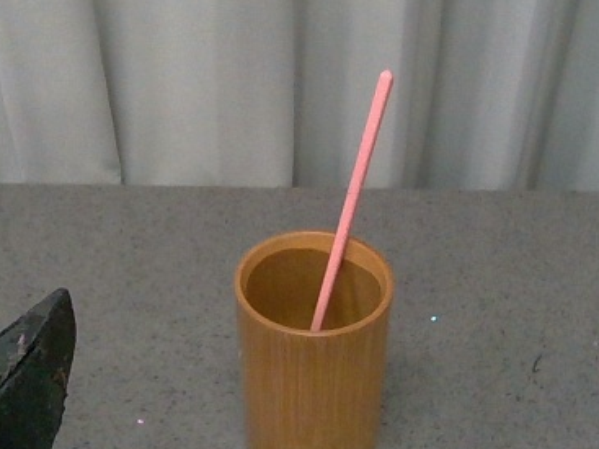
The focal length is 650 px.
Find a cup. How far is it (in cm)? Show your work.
Location: (310, 382)
Opposite edges: (242, 363), (384, 363)
Size in pixels = 384 - 242 = 142 px
True size ~ 7.4 cm
Depth = focal length * true size / size in pixels = 650 * 7.4 / 142 = 33.9 cm
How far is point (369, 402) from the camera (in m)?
0.348
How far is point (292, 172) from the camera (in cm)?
66.1
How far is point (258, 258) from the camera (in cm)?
35.5
